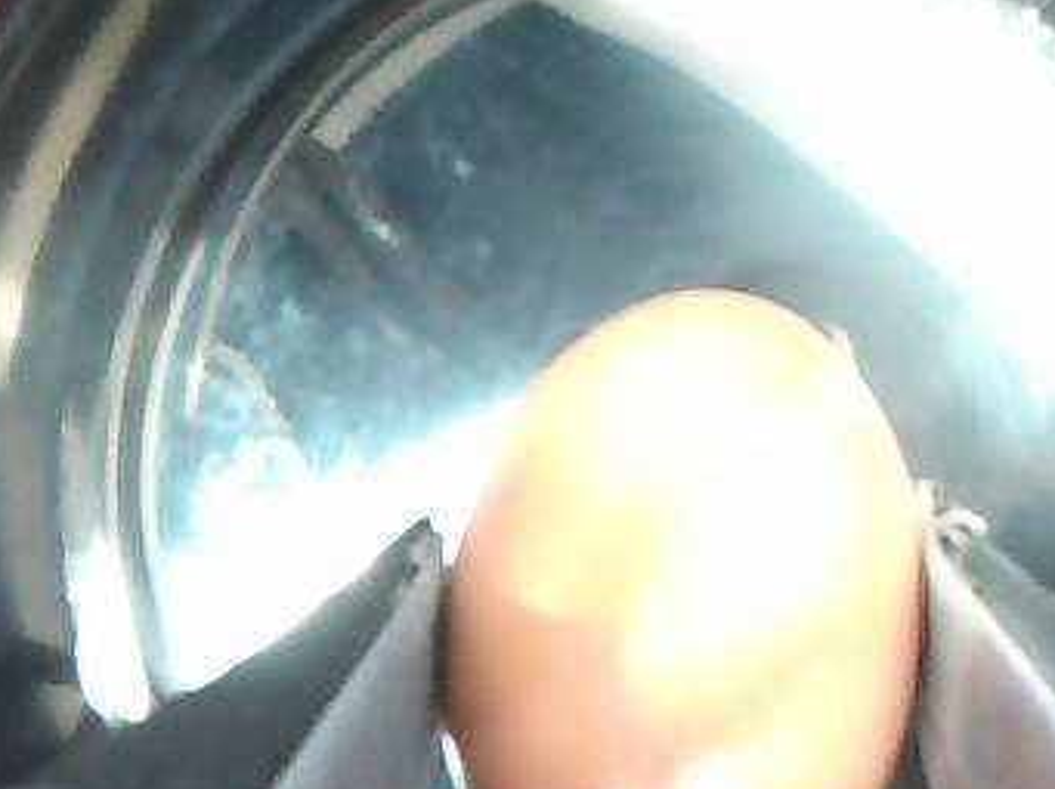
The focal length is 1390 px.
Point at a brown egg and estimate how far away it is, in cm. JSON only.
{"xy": [685, 592], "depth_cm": 10.6}
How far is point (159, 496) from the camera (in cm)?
16.6
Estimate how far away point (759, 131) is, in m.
0.167
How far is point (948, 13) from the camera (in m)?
0.166
